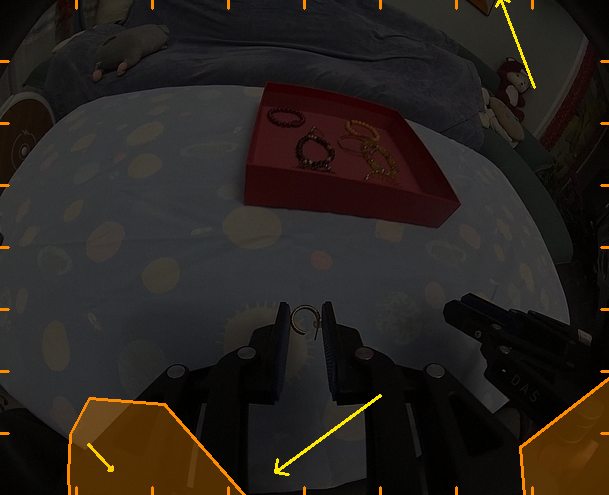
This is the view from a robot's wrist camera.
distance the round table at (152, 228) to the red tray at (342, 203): 18 cm
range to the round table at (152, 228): 18 cm
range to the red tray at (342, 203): 22 cm
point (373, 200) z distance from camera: 22 cm
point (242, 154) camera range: 26 cm
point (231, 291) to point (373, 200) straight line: 15 cm
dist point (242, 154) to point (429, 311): 27 cm
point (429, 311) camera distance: 20 cm
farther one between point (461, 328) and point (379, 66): Point (379, 66)
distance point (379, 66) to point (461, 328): 131 cm
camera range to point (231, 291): 17 cm
